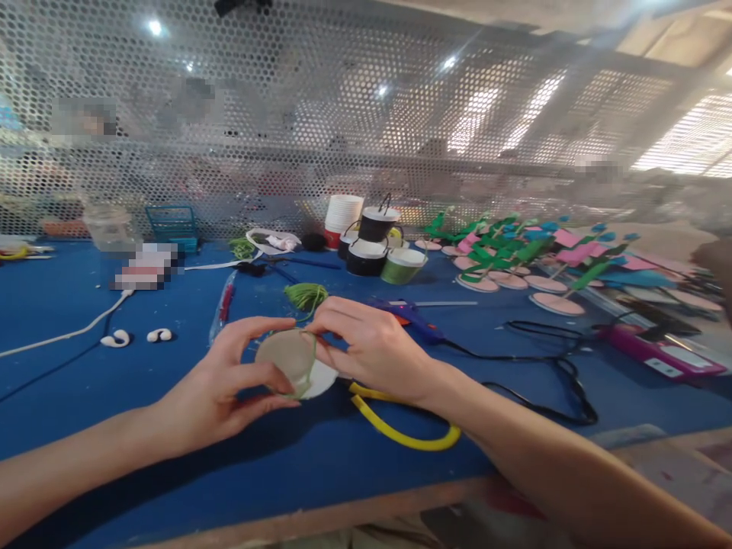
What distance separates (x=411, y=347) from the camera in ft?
0.645

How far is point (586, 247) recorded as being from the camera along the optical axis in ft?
2.050

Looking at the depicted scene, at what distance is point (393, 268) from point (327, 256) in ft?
0.529

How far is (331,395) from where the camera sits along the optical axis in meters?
0.257

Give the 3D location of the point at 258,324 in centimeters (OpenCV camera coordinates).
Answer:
(-8.3, 5.3, 17.8)

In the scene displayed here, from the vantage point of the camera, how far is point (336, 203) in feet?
1.803

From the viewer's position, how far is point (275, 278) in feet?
1.452

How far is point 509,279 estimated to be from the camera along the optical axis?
649 mm

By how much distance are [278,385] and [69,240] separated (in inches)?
24.98

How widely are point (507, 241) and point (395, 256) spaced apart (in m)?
0.185

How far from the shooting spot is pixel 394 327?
0.632 feet

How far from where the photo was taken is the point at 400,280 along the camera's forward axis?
0.518m

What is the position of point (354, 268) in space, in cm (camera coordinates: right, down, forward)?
(-2.5, -1.5, 50.8)

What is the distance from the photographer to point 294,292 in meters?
0.372

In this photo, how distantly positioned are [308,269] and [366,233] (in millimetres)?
151

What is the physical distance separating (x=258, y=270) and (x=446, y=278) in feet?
1.324

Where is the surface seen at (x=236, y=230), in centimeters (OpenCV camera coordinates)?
(-31.9, -15.0, 55.9)
